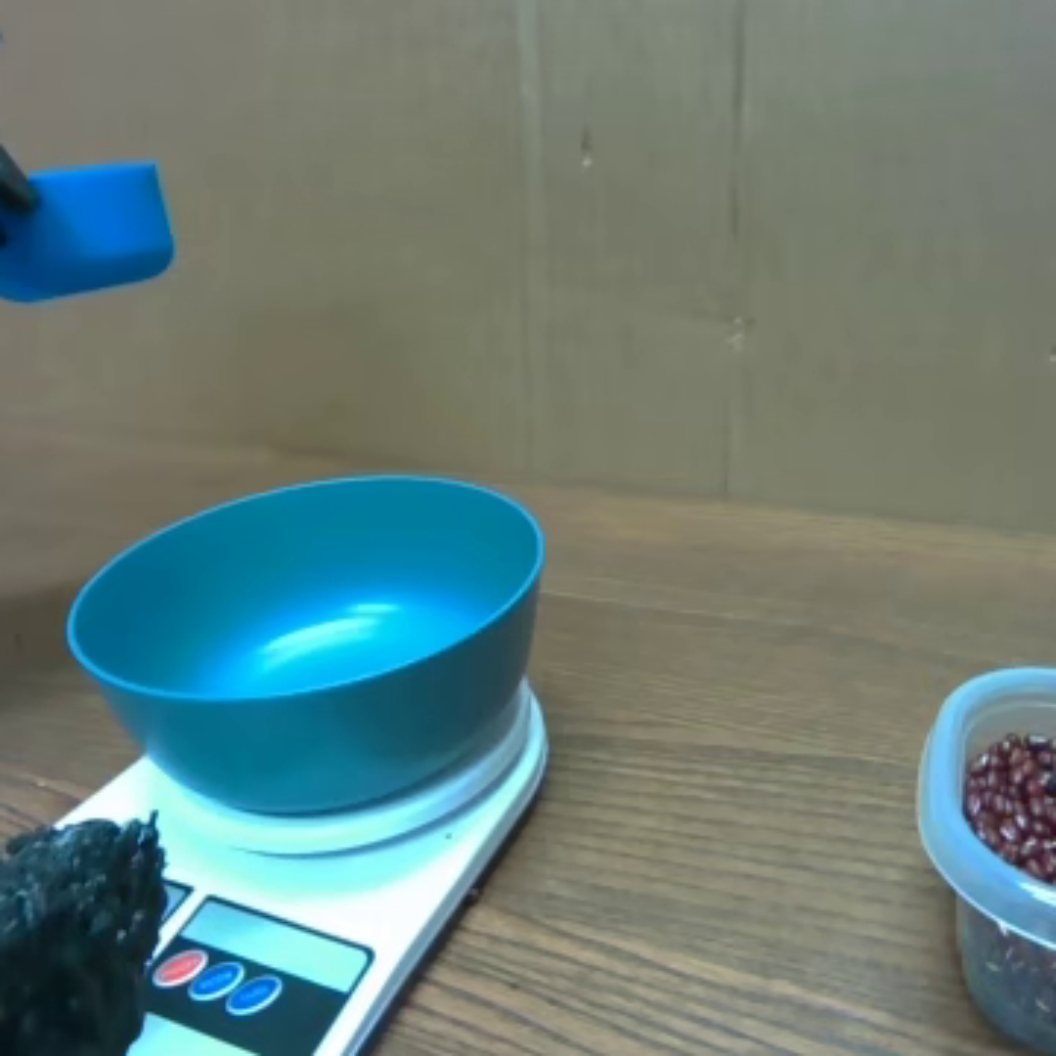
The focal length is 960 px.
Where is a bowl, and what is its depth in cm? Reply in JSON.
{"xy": [297, 640], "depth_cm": 41.7}
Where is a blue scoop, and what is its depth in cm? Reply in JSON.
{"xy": [89, 244], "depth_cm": 37.9}
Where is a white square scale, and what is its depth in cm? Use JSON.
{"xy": [309, 907], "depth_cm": 30.8}
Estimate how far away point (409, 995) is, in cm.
30.2
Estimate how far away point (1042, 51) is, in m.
0.504
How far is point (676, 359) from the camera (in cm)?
63.7
